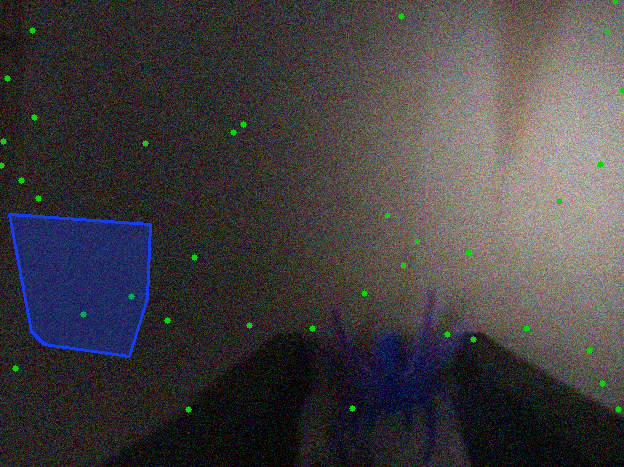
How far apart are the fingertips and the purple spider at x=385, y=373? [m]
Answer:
0.012m
